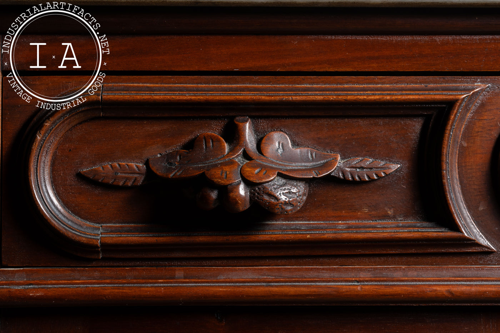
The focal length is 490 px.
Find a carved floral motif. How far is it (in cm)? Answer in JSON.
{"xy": [245, 169], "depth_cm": 24.2}
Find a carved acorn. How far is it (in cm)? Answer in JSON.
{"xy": [281, 195], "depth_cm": 24.0}
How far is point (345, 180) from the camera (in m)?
0.260
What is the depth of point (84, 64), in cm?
25.7
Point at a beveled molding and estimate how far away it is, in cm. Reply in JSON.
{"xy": [254, 241], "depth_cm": 26.1}
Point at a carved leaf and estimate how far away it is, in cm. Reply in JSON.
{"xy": [287, 160], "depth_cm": 25.2}
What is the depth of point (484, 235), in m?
0.267
